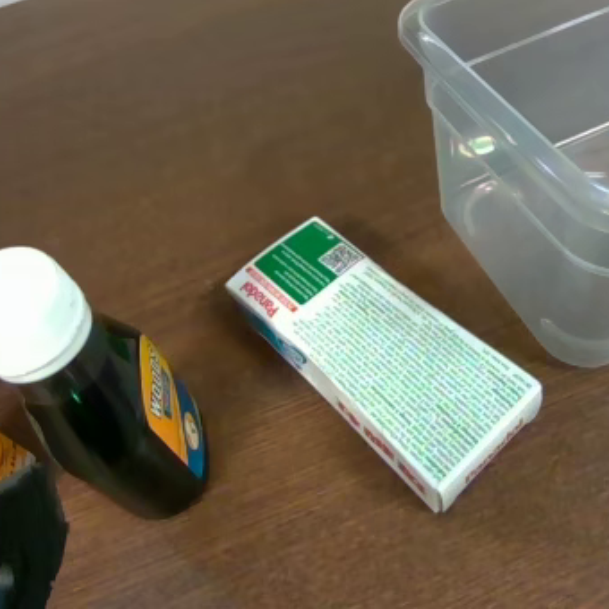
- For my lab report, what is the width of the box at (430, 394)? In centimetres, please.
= 5.1
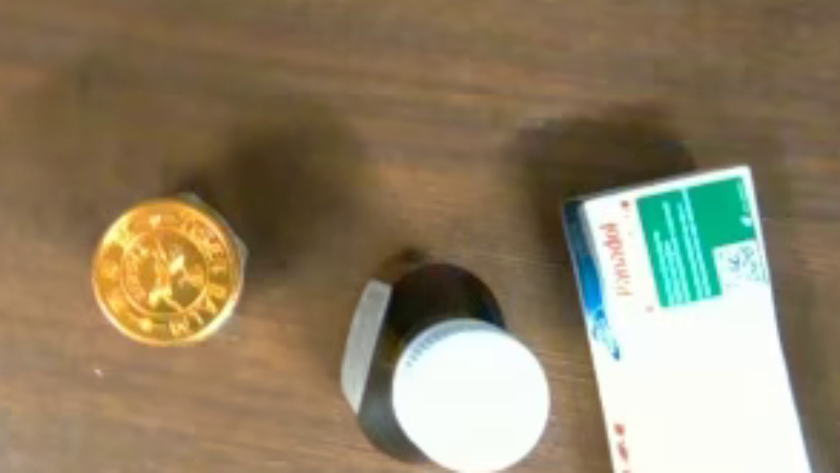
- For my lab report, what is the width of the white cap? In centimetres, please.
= 3.3
